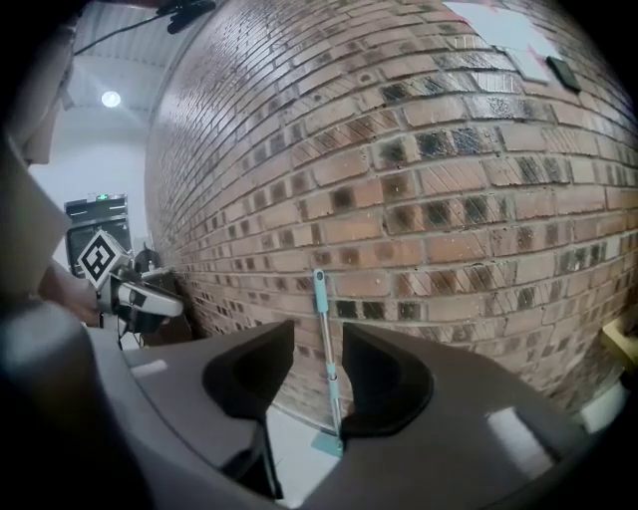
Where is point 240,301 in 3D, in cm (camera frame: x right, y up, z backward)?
(-32.2, -21.0, -55.8)

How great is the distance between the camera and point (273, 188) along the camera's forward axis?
1.181 ft

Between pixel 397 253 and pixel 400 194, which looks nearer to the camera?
pixel 400 194

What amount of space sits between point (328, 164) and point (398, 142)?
13.9 centimetres

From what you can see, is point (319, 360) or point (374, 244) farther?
point (319, 360)

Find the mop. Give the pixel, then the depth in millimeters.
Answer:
(332, 384), 421 millimeters

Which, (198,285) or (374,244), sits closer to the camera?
(374,244)

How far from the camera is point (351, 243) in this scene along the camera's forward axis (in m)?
0.297

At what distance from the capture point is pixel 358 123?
23.4cm

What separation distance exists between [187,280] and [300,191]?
1222 millimetres

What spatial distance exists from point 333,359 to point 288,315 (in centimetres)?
18.9

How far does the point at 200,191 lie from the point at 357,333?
2.672ft

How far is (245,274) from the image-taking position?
494 millimetres

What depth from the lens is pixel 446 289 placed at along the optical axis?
0.741 ft

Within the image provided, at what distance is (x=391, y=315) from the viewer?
286 millimetres

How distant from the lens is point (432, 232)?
0.223 meters

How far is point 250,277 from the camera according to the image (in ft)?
1.585

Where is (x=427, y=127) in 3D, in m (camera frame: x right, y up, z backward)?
(0.186, 0.213, -0.183)
